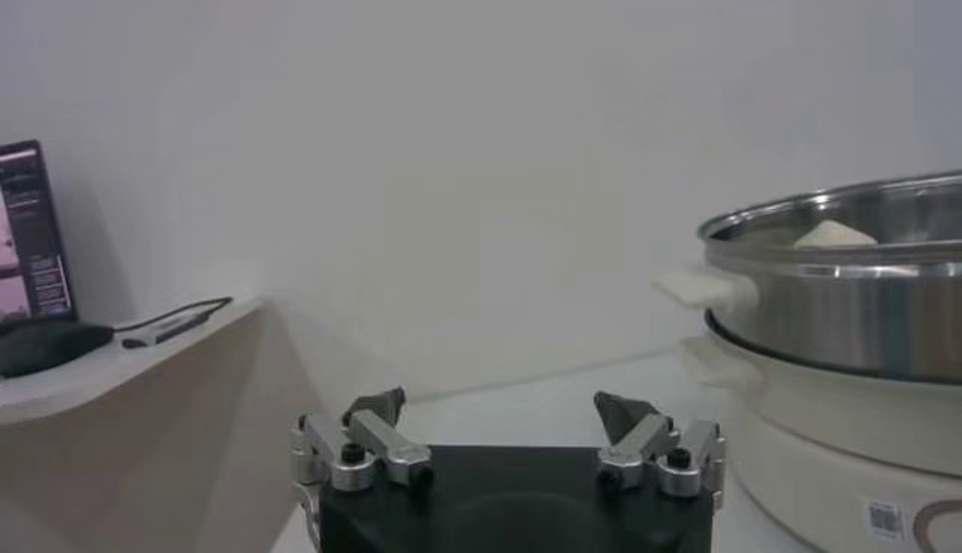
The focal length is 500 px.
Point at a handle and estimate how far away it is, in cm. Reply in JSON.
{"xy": [702, 287], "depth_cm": 34.0}
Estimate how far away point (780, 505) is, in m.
0.36
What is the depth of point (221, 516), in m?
0.79
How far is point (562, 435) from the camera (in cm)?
56.3
